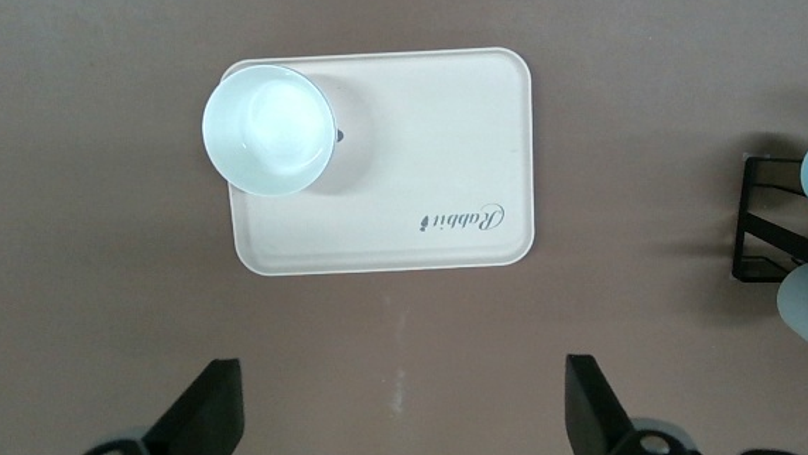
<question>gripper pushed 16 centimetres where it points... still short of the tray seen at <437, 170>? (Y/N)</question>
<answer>Y.</answer>
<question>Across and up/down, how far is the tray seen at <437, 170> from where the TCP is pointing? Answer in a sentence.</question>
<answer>Relative to where the gripper currently aims, the tray seen at <437, 170> lies 0.6 centimetres to the right and 1.7 centimetres up.</answer>
